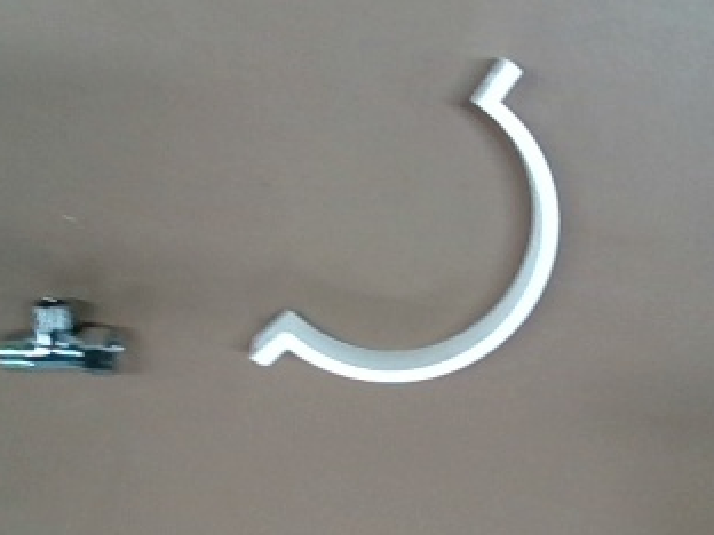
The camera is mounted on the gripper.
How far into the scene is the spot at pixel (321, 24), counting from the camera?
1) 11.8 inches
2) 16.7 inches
2) 16.7 inches
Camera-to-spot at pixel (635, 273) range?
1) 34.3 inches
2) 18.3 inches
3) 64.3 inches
2) 18.3 inches
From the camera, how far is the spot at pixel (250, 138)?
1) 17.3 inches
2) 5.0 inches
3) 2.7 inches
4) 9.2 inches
1) 17.3 inches
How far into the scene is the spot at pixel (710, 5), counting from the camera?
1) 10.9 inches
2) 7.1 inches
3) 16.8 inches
3) 16.8 inches
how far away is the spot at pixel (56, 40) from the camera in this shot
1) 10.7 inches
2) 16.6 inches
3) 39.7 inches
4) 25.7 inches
2) 16.6 inches
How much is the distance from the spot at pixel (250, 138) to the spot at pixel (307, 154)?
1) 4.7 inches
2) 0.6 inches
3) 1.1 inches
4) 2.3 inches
3) 1.1 inches
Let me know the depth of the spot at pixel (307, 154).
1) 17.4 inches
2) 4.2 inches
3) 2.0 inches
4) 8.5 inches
1) 17.4 inches
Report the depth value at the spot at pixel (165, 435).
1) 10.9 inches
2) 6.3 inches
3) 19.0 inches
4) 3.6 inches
3) 19.0 inches
